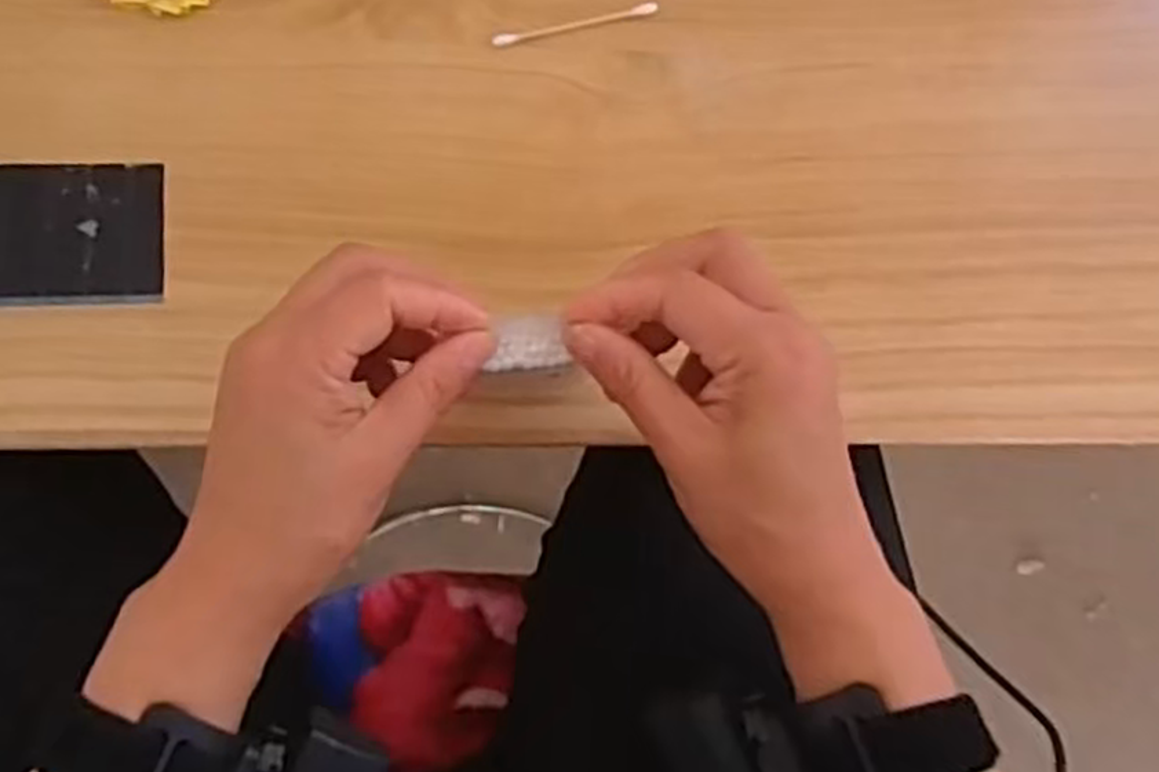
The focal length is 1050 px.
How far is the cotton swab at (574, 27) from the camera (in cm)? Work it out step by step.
Edge pixels: (491, 43), (659, 7)
Actual size ~ 7.4 cm
Apparent size = sqrt((659 - 491)**2 + (43 - 7)**2) = 172 px
Distance = focal length * actual size / apparent size = 1050 * 7.4 / 172 = 45.2 cm
